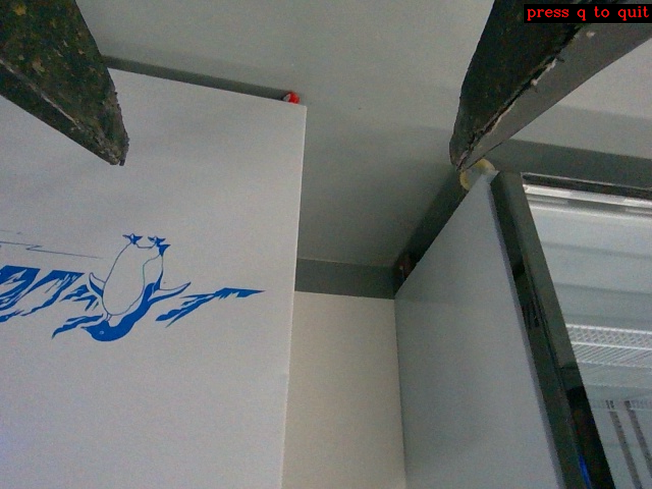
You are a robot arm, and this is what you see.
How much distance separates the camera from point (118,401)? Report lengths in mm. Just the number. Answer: 345
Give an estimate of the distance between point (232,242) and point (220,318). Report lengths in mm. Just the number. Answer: 92
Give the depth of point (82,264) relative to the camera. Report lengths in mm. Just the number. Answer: 405
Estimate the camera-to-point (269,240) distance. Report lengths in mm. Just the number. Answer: 470
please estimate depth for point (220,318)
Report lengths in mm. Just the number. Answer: 405
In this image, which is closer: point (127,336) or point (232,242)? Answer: point (127,336)
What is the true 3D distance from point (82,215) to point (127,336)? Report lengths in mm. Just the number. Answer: 155
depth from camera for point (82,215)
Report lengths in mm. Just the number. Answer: 437
